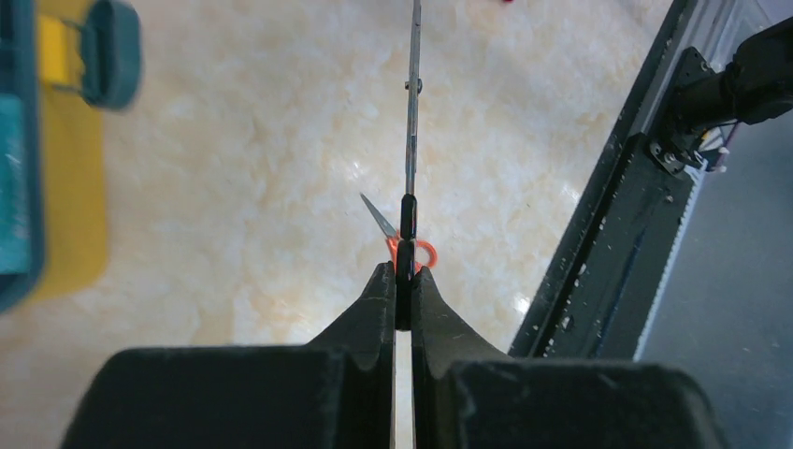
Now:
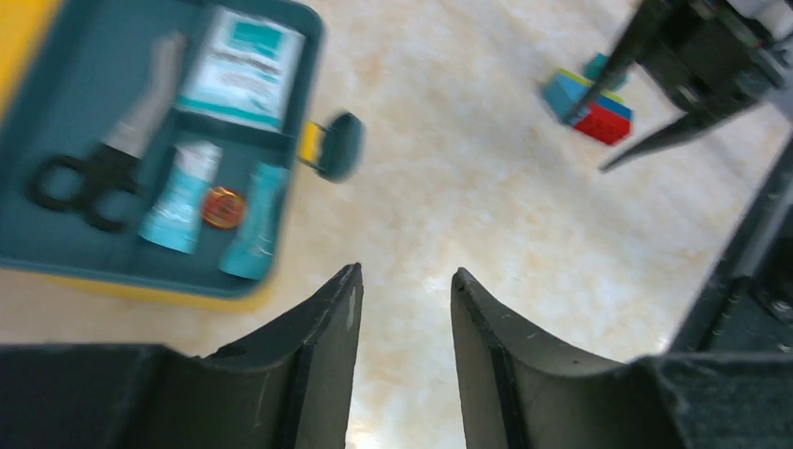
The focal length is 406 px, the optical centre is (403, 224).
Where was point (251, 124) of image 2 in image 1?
out of view
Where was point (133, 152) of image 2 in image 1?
out of view
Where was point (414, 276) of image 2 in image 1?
[294, 198]
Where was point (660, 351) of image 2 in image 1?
[564, 224]
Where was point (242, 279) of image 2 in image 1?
[7, 278]
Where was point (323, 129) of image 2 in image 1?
[77, 28]
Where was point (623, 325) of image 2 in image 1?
[528, 206]
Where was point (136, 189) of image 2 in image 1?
out of view
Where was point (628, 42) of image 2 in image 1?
out of view
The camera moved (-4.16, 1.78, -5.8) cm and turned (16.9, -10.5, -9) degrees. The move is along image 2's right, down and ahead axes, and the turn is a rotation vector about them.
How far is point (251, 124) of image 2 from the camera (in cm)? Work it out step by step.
In image 1: out of view, so can't triangulate
Estimated depth ~ 25.3 cm
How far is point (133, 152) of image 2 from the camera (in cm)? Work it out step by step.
In image 1: out of view, so can't triangulate
Estimated depth ~ 24.6 cm
